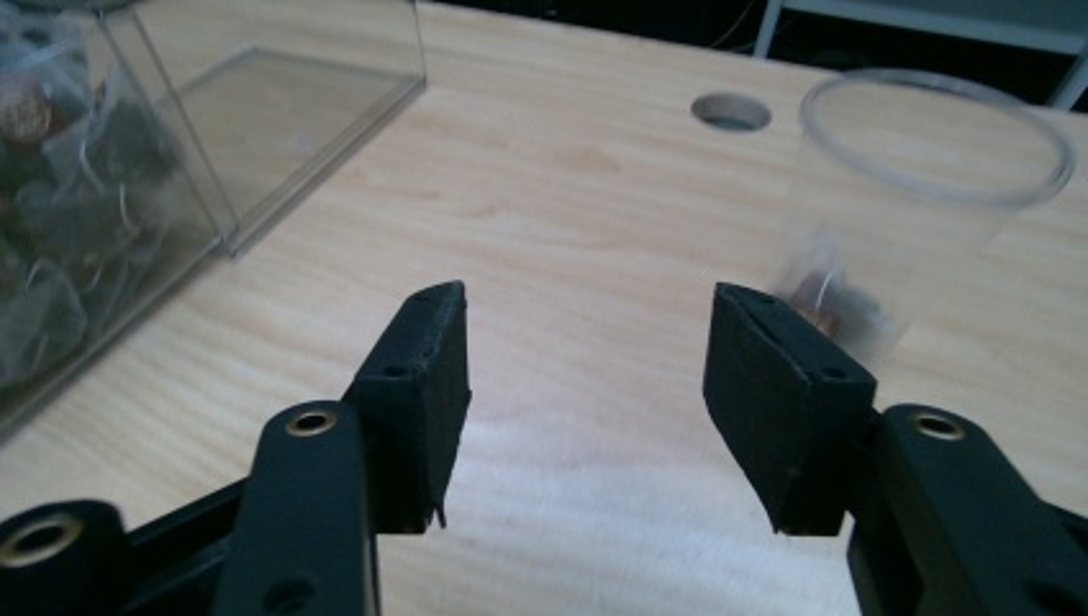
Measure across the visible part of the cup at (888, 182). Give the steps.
True size ≈ 6.6 cm
Edge pixels: (807, 95), (960, 260)
Apparent size = √((960 − 807)² + (260 − 95)²) = 225 px
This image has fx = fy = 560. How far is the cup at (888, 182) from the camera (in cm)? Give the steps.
Depth = focal length × true size ÷ apparent size = 560 × 6.6 ÷ 225 = 16.4 cm
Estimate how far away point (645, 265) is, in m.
0.256
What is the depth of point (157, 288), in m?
0.235
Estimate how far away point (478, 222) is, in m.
0.277
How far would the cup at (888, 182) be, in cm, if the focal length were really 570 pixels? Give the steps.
Depth = focal length × true size ÷ apparent size = 570 × 6.6 ÷ 225 = 16.7 cm
